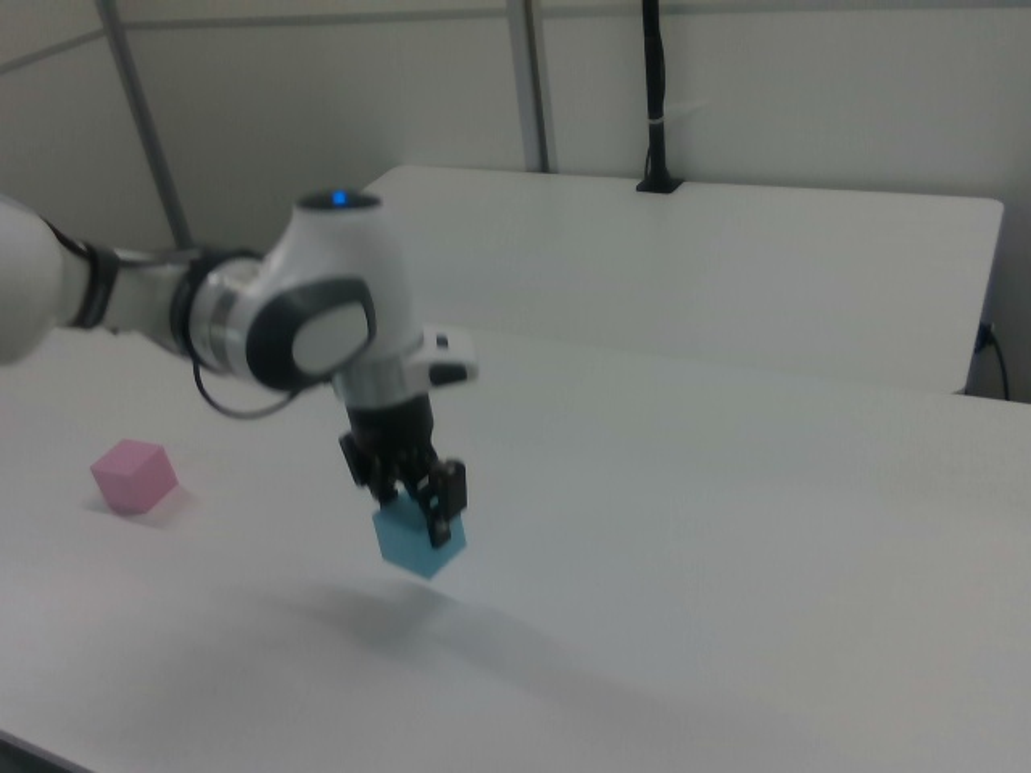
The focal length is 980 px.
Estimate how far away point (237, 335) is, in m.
0.712
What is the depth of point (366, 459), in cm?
95.3
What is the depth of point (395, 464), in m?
0.891
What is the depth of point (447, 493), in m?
0.872
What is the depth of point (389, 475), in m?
0.918
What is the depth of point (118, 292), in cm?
72.4
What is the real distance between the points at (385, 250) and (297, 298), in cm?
9.0
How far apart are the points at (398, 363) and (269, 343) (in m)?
0.135
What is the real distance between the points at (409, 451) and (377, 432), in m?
0.042
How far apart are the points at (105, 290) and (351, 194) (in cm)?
19.7
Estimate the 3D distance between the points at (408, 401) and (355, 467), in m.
0.129
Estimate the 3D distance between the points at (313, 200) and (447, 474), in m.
0.267
